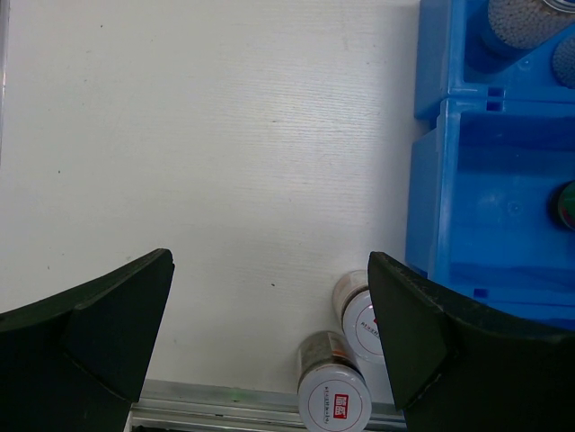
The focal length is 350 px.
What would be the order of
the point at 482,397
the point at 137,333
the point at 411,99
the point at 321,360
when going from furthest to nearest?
the point at 411,99 > the point at 321,360 > the point at 137,333 > the point at 482,397

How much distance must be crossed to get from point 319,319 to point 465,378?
32.2 cm

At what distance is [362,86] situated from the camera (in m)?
0.374

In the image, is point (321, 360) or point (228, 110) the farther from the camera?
point (228, 110)

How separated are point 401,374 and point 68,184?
15.77 inches

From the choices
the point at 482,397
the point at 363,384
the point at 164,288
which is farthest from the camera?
the point at 363,384

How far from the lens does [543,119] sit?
26.7cm

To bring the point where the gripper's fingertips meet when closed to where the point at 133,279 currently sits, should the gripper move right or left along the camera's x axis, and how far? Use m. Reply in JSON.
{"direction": "left", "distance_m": 0.042}

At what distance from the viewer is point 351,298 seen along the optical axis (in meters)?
0.301

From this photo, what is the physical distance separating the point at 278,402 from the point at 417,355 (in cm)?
34.0

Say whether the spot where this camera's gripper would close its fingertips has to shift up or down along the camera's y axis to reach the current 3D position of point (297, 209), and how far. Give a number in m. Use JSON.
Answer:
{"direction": "up", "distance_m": 0.028}

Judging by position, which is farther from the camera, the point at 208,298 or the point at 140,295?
the point at 208,298

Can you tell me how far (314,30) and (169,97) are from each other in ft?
0.562

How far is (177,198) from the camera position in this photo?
38.4cm

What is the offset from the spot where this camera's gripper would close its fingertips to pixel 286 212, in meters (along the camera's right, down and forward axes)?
(0.011, -0.024, 0.230)

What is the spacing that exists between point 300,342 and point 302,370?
0.216ft

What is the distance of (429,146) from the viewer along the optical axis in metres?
0.307

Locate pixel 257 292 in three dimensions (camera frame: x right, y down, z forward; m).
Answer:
(-0.025, 0.079, 0.383)

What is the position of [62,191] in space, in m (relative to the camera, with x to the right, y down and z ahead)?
(-0.243, -0.031, 0.389)

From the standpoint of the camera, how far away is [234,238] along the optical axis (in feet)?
1.255

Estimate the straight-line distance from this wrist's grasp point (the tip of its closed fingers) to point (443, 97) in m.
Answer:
0.209

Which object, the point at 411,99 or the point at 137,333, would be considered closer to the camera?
the point at 137,333

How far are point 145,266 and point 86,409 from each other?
0.048m

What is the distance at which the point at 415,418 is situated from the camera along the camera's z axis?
0.315 feet

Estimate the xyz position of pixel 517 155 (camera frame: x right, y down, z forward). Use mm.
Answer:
(249, -67, 366)

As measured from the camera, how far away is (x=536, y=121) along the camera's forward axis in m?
0.275

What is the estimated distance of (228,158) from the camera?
1.248 feet
